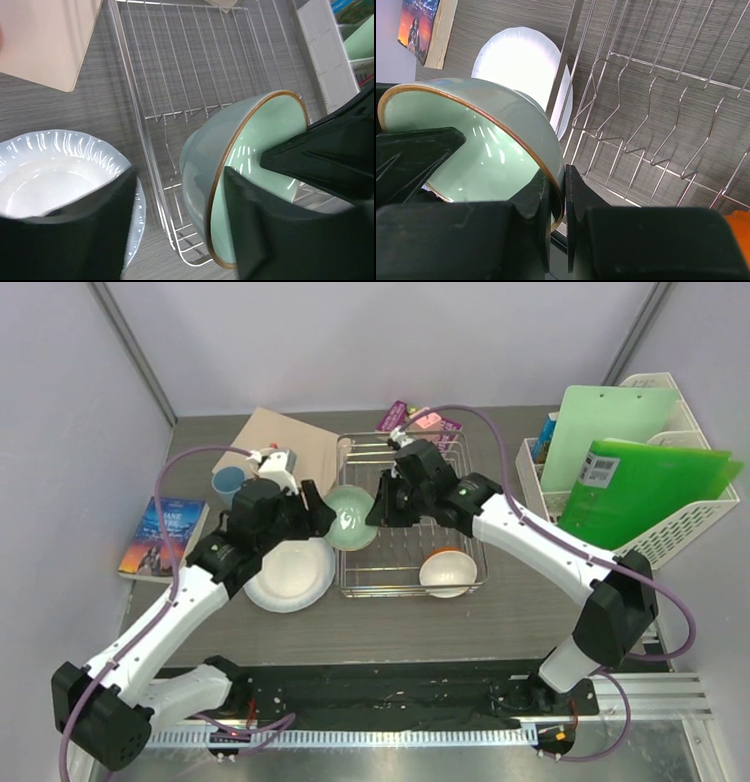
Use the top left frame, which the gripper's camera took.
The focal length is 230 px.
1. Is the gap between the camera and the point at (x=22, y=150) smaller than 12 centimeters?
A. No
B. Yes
A
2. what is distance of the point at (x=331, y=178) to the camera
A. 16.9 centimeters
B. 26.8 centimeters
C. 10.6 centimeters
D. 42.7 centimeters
A
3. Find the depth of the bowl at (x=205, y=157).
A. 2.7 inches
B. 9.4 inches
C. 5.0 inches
C
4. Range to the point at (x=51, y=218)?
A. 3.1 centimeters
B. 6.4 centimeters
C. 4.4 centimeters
B
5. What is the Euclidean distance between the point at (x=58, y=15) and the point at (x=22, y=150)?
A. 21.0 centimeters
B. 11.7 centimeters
A
